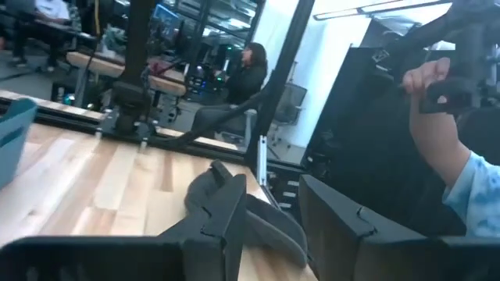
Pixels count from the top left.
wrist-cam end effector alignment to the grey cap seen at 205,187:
Left: 10.0 centimetres and down: 19.0 centimetres
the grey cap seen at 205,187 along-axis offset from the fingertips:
32.8 centimetres
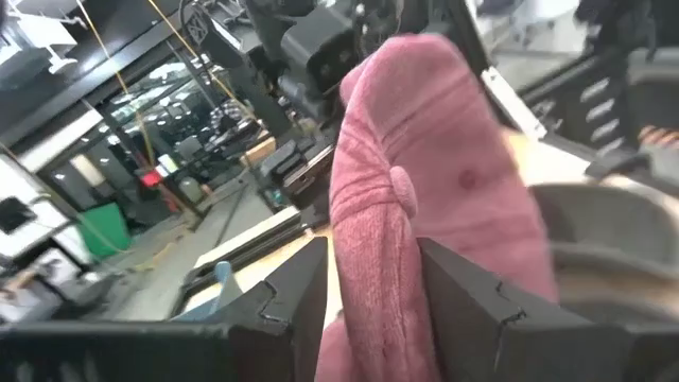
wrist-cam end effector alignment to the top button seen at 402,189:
Right: 0.7 centimetres and up: 2.4 centimetres
